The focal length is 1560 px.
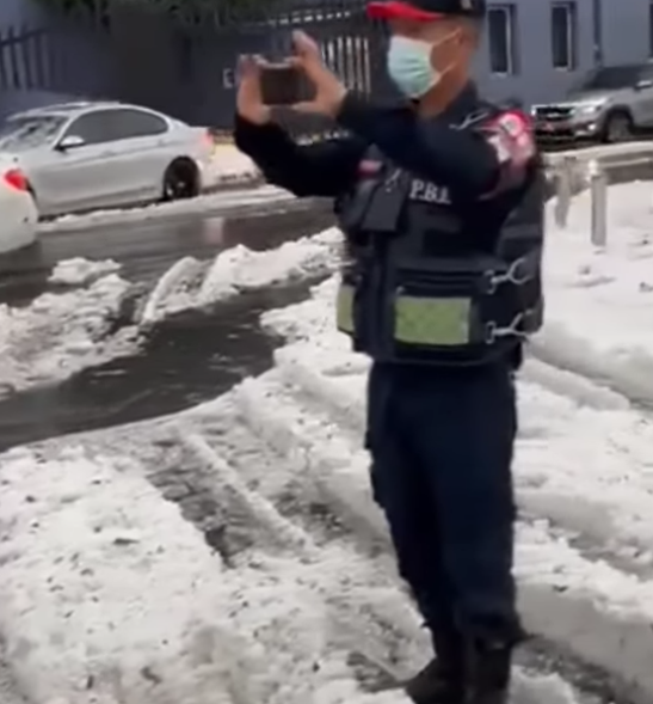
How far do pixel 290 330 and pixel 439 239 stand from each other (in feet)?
21.9

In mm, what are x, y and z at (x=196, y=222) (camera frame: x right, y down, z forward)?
(-1516, -1502, 18193)

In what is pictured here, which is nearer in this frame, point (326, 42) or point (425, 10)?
point (425, 10)

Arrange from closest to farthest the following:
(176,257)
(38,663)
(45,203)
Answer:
(38,663) < (176,257) < (45,203)

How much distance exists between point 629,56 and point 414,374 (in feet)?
103

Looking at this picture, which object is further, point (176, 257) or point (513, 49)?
point (513, 49)

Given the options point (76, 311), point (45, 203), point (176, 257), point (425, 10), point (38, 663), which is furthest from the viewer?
point (45, 203)

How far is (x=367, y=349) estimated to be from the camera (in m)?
4.00

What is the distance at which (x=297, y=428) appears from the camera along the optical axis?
7.44 m

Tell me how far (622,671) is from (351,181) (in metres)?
1.69

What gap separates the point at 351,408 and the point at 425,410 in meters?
3.67

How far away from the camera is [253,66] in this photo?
4.00 meters

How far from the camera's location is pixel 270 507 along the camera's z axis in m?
6.42

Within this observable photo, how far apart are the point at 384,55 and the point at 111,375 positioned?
234 inches

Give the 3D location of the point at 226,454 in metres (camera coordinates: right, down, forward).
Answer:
(-0.47, 0.48, 7.34)

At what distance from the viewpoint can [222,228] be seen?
1738 cm

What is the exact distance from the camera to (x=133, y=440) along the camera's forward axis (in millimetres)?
7800

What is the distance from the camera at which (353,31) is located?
28.0m

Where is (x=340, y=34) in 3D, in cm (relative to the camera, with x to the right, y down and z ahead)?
(26, -573, 2816)

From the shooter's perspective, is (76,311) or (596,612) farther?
(76,311)

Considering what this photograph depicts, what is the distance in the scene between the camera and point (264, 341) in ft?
33.6

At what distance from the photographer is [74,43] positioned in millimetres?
28093

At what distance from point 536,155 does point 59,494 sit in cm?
345
